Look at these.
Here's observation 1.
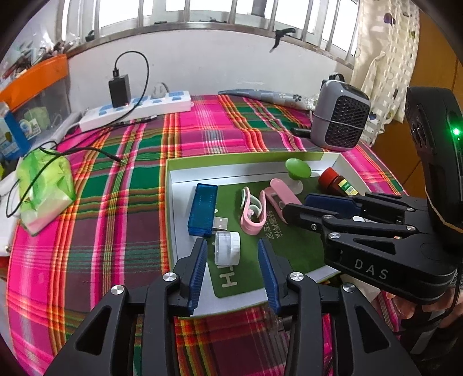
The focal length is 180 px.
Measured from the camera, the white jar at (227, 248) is 12.7 centimetres away.
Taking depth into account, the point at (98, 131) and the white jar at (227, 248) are 34.3 centimetres apart.
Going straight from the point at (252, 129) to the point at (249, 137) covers 2.6 centimetres.
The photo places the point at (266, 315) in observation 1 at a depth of 11.9 centimetres.
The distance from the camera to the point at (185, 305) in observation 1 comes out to 6.4 centimetres.
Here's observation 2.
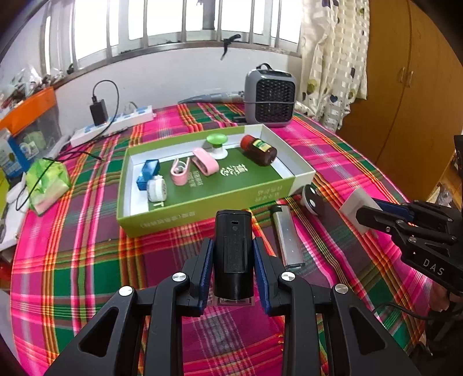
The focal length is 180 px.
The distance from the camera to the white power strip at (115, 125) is 36.5 centimetres.
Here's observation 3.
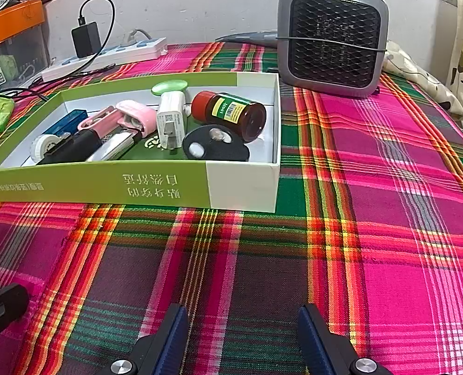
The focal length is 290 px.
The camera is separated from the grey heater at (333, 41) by 25.8 centimetres.
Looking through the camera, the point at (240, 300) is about 12.5 centimetres away.
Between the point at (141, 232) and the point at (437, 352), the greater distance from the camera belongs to the point at (141, 232).
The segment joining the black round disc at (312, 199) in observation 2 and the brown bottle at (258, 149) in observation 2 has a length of 10.7 centimetres.
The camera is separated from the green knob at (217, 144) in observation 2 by 25.7 centimetres.
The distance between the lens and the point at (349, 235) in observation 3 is 15.1 centimetres.
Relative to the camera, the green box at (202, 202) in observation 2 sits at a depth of 17.5 centimetres.
